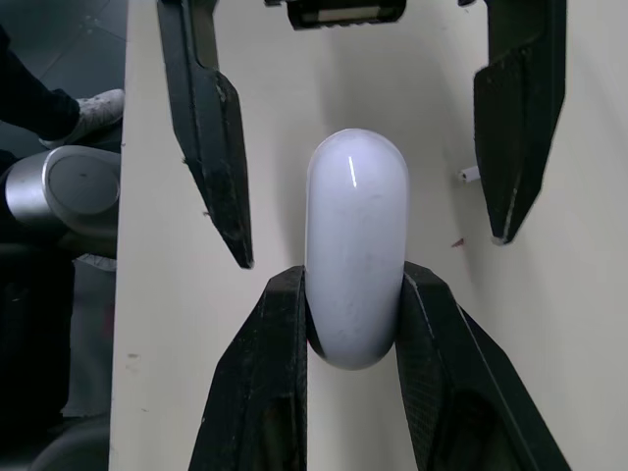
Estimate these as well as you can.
Can you tell how far pixel <82, 186> is from the camera? 324 millimetres
What depth would a depth sensor at the camera report for the white earbud case @ <356, 246>? 73 millimetres
Quick one: depth of pixel <506, 97>? 97 millimetres
What's the depth to pixel <133, 333>? 179 millimetres
Is pixel <61, 155> or pixel <233, 356> the nearer one? Pixel <233, 356>
